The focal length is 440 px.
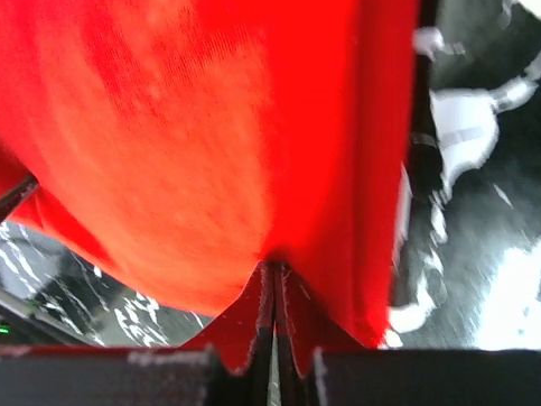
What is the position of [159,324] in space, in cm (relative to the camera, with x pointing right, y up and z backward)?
(-6.7, -7.3, -26.3)

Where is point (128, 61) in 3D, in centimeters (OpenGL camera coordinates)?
(-4.1, 4.1, -12.9)

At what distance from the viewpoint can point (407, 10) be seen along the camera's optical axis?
0.084m

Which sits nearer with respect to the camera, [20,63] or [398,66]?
[398,66]

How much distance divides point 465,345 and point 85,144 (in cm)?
14.8

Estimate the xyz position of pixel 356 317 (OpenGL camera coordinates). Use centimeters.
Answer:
(2.8, -3.7, -13.9)

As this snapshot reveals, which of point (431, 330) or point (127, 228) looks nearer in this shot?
point (431, 330)

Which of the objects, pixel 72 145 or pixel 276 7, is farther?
pixel 72 145

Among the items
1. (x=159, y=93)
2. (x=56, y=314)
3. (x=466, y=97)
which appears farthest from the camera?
(x=56, y=314)

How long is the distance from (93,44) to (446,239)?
0.381 ft

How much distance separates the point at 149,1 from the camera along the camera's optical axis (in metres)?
0.113

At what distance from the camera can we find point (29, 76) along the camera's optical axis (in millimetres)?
164

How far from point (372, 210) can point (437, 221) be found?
0.65 inches

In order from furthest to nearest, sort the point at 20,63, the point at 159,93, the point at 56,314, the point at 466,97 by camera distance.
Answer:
the point at 56,314 > the point at 20,63 > the point at 159,93 > the point at 466,97

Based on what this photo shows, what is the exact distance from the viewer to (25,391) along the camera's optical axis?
32 mm

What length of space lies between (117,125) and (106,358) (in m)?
0.126

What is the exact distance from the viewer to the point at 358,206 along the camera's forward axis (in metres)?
0.115

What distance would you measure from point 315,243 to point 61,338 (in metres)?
0.393

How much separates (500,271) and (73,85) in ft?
0.473

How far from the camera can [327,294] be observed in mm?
135

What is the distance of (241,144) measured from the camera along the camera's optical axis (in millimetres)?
121

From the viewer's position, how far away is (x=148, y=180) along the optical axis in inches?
6.06

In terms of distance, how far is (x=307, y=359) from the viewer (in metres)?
0.071
